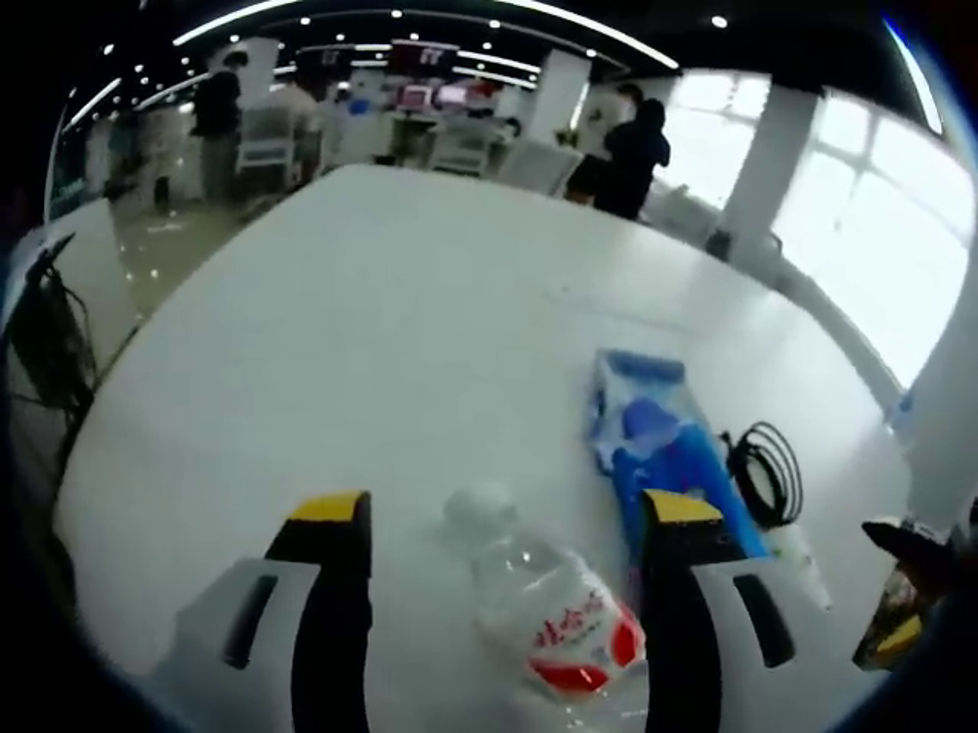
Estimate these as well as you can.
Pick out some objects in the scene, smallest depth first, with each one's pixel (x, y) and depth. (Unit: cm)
1. blue plastic package: [619, 429]; 23.4 cm
2. white chair: [531, 164]; 126.0 cm
3. computer monitor: [411, 96]; 206.4 cm
4. white chair: [463, 147]; 234.2 cm
5. computer monitor: [448, 93]; 364.6 cm

